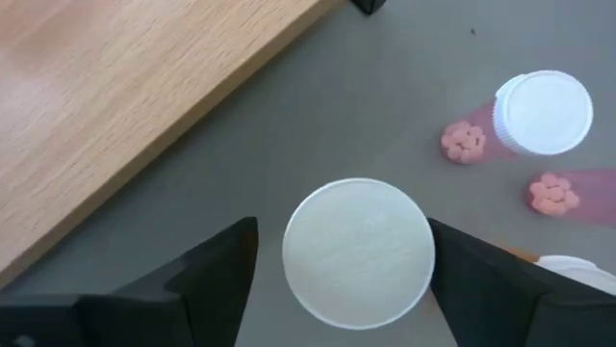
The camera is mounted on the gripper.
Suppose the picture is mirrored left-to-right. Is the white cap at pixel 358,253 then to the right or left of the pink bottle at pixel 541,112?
right
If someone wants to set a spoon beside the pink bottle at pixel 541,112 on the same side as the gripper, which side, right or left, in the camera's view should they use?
left
